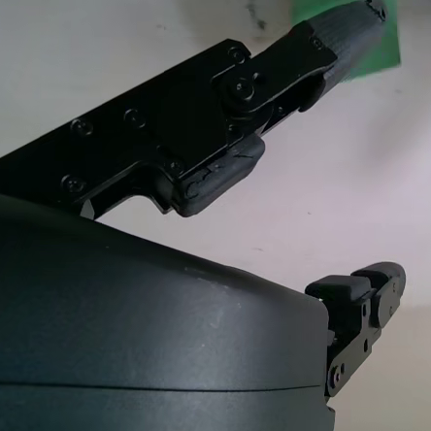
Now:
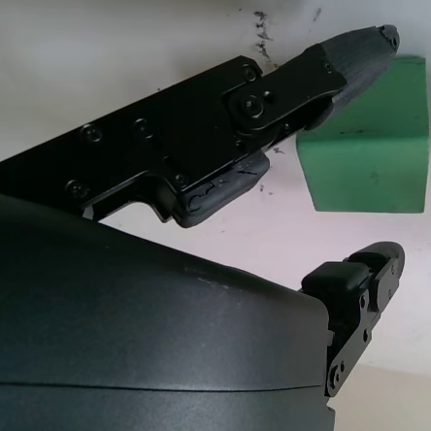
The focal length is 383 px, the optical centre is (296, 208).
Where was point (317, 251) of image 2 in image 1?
[319, 172]
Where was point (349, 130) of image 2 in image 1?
out of view
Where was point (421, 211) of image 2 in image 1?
[400, 63]
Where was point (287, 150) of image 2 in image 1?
hidden
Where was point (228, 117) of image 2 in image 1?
on the gripper
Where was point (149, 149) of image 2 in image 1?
on the gripper
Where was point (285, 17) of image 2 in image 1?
out of view
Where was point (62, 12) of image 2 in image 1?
out of view
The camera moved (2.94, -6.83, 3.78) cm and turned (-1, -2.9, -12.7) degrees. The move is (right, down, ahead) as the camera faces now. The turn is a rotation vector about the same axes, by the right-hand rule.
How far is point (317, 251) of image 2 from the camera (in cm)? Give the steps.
In image 1: (319, 172)
Lens distortion: small
Corrected for the turn = (319, 172) rotated by (1, 2.9, 12.7) degrees = (347, 173)
Parallax in y = 173 − 251 = -78 px
Pixels from centre = 173 − 208 = -35 px
Depth = (focal length × move down − pixels from centre × move ahead) / parallax = (383 × (-6.83) − (-35) × 3.78) / (-78) = (-2615.89 − (-132.3)) / (-78) = -2483.59 / (-78) = 31.8 cm
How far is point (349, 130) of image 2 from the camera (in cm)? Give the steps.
In image 1: out of view, so can't triangulate
Depth by eye ≈ 13.8 cm
